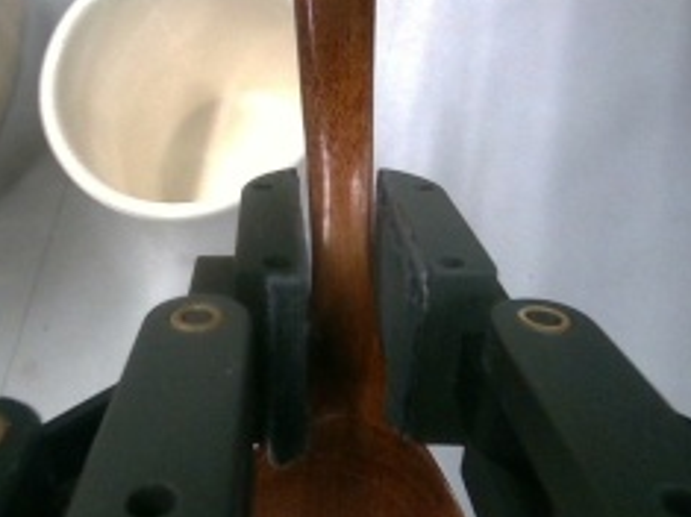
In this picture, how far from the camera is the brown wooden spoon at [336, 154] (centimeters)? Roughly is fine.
The brown wooden spoon at [336, 154] sits about 9 centimetres away.

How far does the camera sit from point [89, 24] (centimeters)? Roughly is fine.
Approximately 14 centimetres.

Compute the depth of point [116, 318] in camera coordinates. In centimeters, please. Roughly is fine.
Close to 19 centimetres.

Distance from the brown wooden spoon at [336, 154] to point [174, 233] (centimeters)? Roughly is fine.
I get 12 centimetres.

